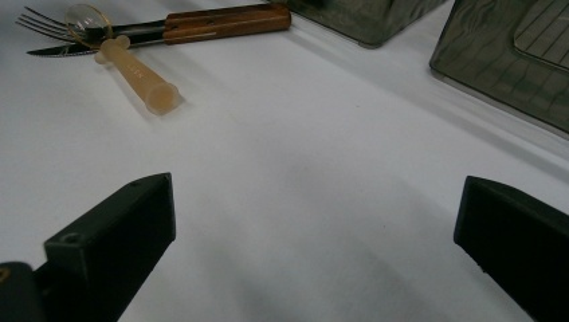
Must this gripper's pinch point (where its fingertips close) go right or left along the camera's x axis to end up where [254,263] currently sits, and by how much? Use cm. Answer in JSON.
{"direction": "left", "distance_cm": 2.1}

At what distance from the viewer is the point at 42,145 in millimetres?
167

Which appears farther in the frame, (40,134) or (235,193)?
(40,134)

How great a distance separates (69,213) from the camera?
13.9 centimetres

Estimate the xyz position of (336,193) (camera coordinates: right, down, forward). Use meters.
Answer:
(0.025, 0.016, 0.140)

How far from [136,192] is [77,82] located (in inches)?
6.87

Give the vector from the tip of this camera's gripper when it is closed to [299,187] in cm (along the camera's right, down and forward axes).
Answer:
(-0.1, 0.6, 3.1)

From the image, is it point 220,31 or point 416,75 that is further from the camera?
point 220,31

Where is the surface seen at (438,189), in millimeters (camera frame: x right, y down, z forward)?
(73, 14, 138)

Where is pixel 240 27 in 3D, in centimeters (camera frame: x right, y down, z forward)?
(-3.3, -10.1, 22.0)

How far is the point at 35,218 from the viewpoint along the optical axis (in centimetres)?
13.8

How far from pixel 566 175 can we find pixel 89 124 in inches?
10.20

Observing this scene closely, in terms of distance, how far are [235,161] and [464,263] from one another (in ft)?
0.372

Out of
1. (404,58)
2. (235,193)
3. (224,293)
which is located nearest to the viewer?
(224,293)

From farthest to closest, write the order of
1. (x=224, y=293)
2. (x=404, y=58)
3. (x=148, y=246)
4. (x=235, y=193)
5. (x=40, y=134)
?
(x=404, y=58) → (x=40, y=134) → (x=235, y=193) → (x=224, y=293) → (x=148, y=246)

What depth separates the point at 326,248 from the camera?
0.124 meters

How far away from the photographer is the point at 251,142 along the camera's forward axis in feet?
0.529

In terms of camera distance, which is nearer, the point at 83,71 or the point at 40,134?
the point at 40,134

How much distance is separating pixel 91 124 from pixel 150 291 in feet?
0.377

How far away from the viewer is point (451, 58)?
17.5cm

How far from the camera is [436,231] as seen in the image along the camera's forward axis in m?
0.126

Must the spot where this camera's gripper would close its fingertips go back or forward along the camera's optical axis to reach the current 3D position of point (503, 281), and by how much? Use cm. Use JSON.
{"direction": "back", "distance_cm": 4.3}

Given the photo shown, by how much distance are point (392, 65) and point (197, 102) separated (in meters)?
0.132

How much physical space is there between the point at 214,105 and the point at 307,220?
0.096 m

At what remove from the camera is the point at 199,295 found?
0.114 metres

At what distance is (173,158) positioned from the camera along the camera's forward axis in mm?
157

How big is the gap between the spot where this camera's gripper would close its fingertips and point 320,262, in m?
0.037
